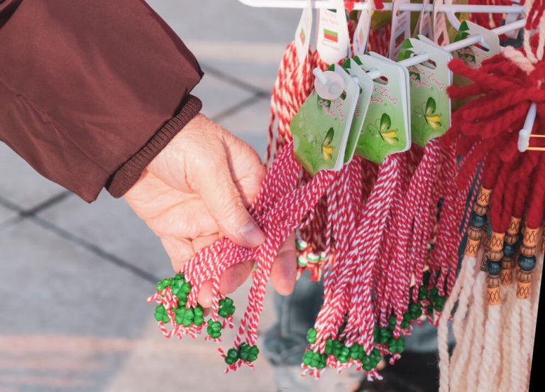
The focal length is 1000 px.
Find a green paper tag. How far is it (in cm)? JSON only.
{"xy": [428, 90], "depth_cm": 65.0}
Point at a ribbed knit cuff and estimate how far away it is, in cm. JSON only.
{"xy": [152, 148], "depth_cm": 71.7}
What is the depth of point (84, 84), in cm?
70.3
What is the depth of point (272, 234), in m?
0.69
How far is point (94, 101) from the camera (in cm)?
70.6
